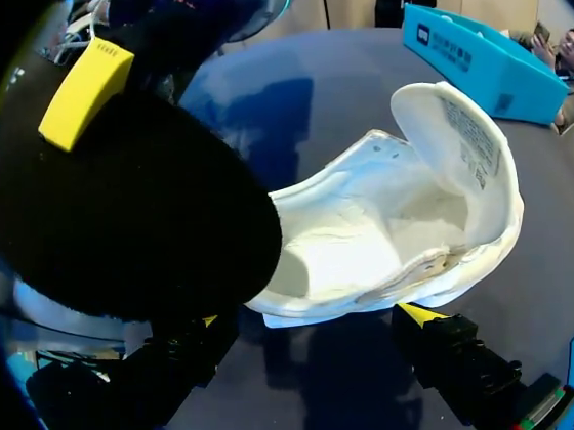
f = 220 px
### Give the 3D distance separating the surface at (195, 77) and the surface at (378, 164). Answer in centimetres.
72.5 cm.

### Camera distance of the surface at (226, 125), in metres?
0.353 m.

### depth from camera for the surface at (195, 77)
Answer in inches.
22.4 in.

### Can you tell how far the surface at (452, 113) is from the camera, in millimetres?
57 mm.

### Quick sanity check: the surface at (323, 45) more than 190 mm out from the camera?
Yes.

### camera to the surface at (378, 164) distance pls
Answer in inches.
4.8 in.

